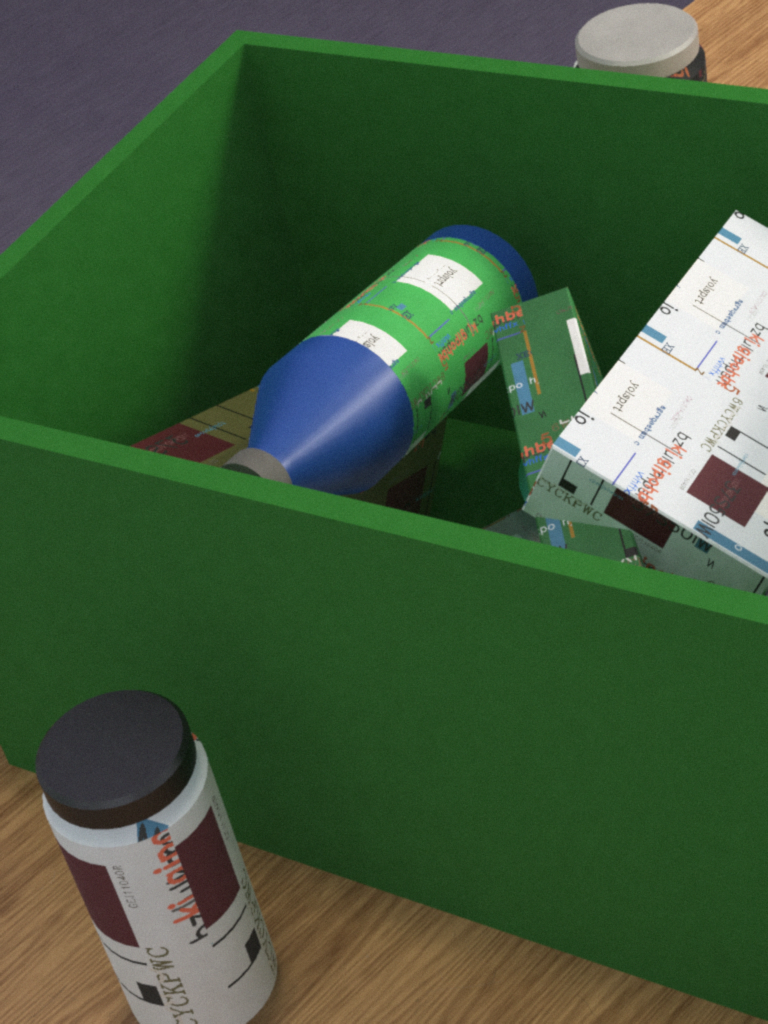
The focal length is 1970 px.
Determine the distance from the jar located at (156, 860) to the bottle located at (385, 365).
approx 232 mm
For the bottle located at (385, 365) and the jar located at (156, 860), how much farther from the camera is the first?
108 mm.
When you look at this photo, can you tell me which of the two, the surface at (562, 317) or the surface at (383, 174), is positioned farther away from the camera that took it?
The more distant is the surface at (383, 174).
